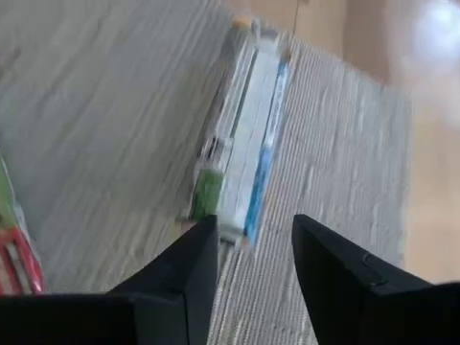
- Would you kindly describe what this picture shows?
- A slightly blurry view past two black gripper fingers shows a long, narrow item with silvery, blue and green parts on a grey streaked surface, with a red and green item partly visible at the left edge.
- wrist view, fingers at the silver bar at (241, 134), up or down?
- Up
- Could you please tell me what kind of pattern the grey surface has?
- Fine, streaky, wood-grain-like lines
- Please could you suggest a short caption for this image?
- Black gripper approaching a slim, shiny item
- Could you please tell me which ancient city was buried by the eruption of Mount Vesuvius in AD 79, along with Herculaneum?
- The city of Pompeii was buried by that eruption.
